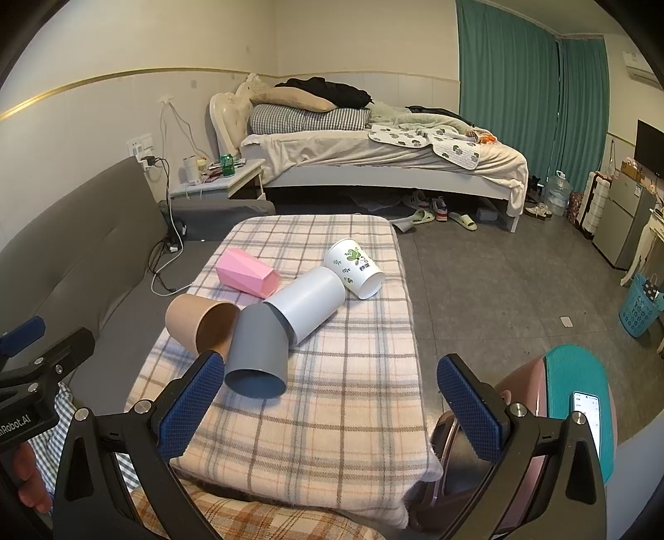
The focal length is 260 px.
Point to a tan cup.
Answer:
[199, 324]

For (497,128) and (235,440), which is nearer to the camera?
(235,440)

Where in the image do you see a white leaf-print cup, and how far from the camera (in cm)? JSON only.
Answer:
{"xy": [355, 266], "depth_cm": 37.8}

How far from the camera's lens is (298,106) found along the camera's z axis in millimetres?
1477

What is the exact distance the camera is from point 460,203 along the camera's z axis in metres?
1.78

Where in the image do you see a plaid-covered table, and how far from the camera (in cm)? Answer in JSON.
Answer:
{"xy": [332, 416], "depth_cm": 25.6}

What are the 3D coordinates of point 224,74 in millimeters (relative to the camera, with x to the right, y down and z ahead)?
(-796, -1517, 1315)

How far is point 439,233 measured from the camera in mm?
1538

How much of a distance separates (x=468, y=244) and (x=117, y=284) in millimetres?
1818

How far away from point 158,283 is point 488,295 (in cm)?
143.4

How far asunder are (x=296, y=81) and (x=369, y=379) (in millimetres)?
2080

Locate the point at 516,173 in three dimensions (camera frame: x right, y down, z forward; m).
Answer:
(1.230, -0.702, 1.275)

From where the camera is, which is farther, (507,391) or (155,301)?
(155,301)

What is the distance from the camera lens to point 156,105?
840mm

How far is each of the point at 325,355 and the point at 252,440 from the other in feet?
0.47

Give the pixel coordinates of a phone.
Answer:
(581, 407)

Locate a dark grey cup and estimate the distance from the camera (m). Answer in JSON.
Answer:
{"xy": [259, 353], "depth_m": 0.251}

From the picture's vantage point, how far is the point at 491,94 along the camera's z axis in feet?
6.61

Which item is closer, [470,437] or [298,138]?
[470,437]

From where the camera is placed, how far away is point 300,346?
335 millimetres

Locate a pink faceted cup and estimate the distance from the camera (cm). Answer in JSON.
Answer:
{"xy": [247, 272], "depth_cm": 38.8}

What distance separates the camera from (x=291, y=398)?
10.83 inches

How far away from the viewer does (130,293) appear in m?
0.74
